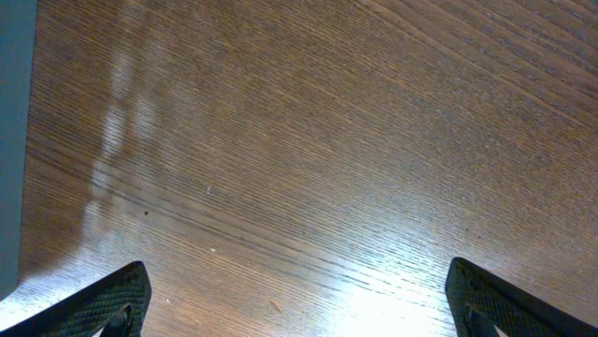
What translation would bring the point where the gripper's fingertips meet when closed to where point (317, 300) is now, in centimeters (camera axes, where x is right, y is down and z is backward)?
(1.4, 6.3, -12.9)

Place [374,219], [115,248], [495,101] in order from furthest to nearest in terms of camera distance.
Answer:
[115,248] → [374,219] → [495,101]

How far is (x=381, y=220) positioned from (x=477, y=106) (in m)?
0.089

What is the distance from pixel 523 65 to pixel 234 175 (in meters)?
0.177

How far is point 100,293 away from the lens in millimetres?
73

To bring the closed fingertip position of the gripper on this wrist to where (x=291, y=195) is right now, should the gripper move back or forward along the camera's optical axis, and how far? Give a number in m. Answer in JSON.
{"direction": "forward", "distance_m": 0.102}

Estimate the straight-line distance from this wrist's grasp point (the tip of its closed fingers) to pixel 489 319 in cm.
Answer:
5.3

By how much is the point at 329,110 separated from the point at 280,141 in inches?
1.36

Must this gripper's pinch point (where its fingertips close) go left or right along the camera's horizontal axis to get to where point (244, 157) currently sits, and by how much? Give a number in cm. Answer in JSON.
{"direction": "left", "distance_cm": 3.4}

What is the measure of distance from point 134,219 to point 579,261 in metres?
0.304

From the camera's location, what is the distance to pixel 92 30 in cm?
17.0

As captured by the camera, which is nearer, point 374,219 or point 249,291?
point 374,219

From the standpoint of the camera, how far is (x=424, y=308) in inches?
8.72

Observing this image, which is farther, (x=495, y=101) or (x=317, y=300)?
(x=317, y=300)

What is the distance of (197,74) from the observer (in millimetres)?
175

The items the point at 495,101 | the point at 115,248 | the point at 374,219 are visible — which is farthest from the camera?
the point at 115,248

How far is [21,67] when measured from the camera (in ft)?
0.576

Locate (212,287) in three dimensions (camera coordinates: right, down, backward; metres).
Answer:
(-0.066, 0.089, -0.227)

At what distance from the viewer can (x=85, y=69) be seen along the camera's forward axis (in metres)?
0.178

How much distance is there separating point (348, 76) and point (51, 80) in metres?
0.178

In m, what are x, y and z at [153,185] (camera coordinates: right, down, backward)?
(-0.097, 0.011, -0.201)

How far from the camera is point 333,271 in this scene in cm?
21.5

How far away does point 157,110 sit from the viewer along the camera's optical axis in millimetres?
184

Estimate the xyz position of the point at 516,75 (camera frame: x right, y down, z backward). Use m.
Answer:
(0.119, -0.052, -0.165)

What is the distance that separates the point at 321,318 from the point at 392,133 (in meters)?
0.149

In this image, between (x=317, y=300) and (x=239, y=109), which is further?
(x=317, y=300)

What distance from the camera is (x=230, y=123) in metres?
0.184
